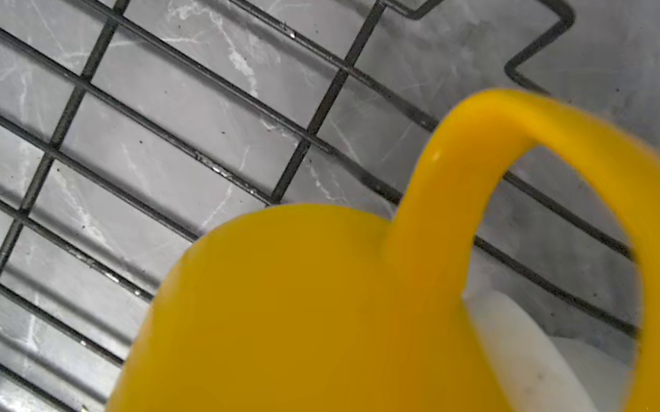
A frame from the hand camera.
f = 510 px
1. In this picture, how far from the camera is the spot at pixel (72, 394)? Reply in plain English.
Approximately 20.2 cm.
2. So how far away from us is the spot at pixel (3, 152) in this picture? Reply in plain English.
The spot at pixel (3, 152) sits about 19.4 cm away.
3. Let me know the depth of the spot at pixel (273, 30). Reply in plain English.
Roughly 19.6 cm from the viewpoint.
4. I'm wondering how far the spot at pixel (3, 152) is from the spot at pixel (72, 394). Reply in plain English.
roughly 9.4 cm
5. Please report the distance between the lens and the spot at pixel (363, 136). Reply in plain English.
19.9 cm.
6. How far are the spot at pixel (35, 381) and the spot at pixel (273, 30) from each other? Reply in plain English.
That's roughly 16.2 cm.
7. I want to know how far the spot at pixel (363, 136) is from the spot at pixel (59, 177). Reply in plain English.
Around 11.9 cm.
